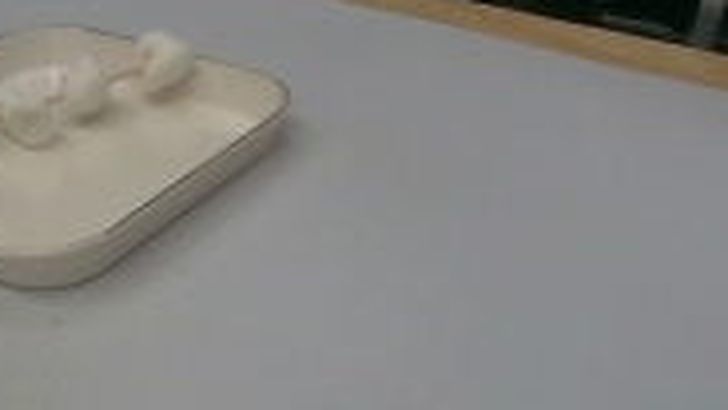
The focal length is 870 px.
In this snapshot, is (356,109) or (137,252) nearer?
(137,252)

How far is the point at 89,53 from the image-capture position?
39.4 cm

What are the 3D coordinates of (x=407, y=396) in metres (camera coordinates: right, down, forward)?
(0.011, 0.051, 0.230)

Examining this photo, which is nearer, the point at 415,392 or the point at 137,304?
the point at 415,392

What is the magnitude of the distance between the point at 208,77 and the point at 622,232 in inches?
6.99

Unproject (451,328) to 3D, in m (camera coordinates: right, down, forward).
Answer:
(0.025, 0.037, 0.257)

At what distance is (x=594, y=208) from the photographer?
0.318 meters

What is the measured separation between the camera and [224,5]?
0.481 meters

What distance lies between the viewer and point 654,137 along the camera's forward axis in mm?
368

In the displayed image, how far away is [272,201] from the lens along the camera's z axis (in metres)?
0.313

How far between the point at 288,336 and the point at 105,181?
110mm

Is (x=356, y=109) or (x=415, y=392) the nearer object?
(x=415, y=392)

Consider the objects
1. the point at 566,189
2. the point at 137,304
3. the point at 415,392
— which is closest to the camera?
the point at 415,392

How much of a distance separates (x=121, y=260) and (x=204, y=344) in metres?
0.050

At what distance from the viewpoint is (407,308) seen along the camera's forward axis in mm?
263

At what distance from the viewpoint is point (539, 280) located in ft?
0.914

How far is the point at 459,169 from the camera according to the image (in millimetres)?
338

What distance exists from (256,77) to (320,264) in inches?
4.28

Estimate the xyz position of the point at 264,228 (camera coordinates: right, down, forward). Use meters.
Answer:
(-0.035, 0.009, 0.296)

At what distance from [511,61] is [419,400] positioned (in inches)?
9.39

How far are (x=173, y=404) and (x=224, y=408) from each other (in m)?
0.014

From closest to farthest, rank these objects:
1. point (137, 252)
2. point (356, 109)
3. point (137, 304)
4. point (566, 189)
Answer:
point (137, 304) → point (137, 252) → point (566, 189) → point (356, 109)

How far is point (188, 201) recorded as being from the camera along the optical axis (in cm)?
29.6
